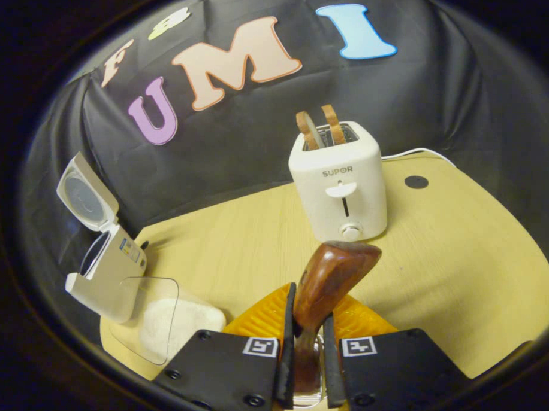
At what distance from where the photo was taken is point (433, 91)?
311 mm

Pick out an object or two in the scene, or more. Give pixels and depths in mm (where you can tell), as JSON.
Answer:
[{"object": "toaster", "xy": [340, 186], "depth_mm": 227}, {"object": "bench", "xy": [466, 246], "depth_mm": 173}, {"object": "chopstick holder", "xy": [308, 396]}, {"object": "wooden spoon", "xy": [325, 288], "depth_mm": 77}, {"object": "rice cooker", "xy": [106, 270]}]

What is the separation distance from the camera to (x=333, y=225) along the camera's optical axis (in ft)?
0.901

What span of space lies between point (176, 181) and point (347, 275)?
81.9 cm

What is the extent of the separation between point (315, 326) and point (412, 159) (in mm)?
526

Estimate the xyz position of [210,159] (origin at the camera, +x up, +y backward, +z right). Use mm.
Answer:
(187, -660, -240)

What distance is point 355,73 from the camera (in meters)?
0.377

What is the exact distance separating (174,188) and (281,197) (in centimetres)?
53.2

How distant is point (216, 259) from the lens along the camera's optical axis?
1.288ft

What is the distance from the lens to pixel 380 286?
0.206 metres

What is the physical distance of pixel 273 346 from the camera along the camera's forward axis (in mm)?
62

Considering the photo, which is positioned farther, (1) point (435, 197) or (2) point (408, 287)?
(1) point (435, 197)

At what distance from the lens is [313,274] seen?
80 mm

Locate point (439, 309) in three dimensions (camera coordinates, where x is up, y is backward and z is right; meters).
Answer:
(-0.146, -0.134, 0.189)

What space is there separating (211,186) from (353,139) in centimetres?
58.6

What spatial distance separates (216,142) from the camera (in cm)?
61.2

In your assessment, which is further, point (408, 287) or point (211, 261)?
point (211, 261)

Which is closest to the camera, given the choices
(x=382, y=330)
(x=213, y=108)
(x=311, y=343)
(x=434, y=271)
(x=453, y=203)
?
(x=382, y=330)
